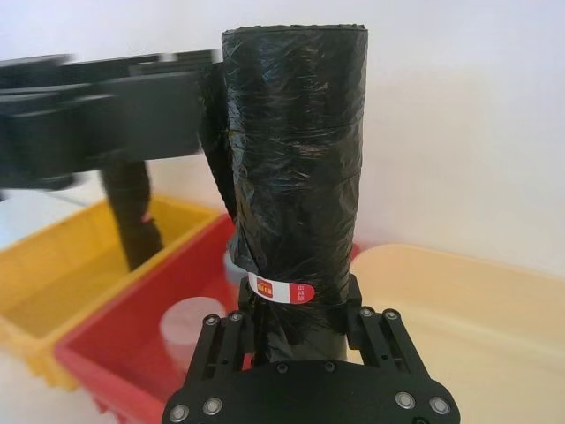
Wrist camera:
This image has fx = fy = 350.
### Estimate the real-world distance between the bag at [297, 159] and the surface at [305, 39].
~34 mm

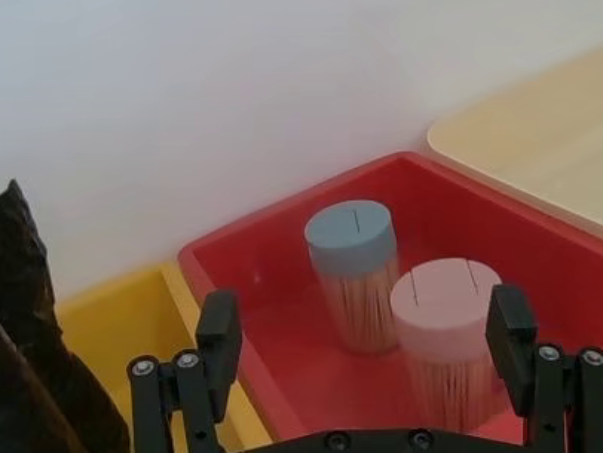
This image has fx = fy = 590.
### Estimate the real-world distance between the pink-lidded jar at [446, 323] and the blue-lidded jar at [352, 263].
~90 mm

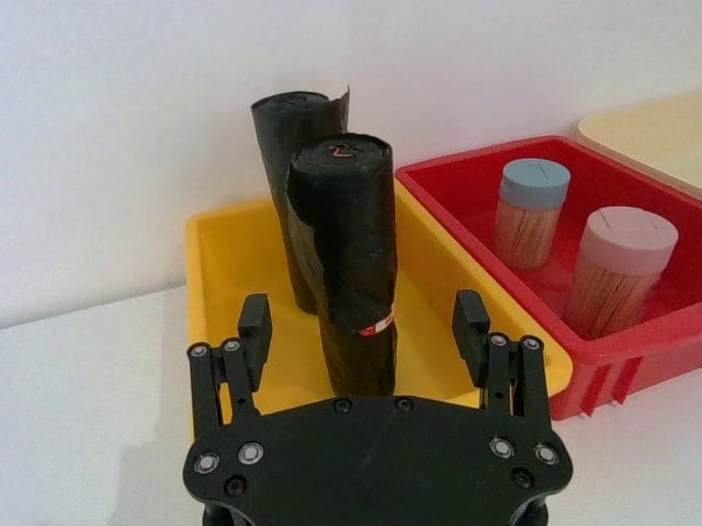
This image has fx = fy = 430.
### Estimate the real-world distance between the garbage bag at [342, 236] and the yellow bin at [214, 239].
~213 mm

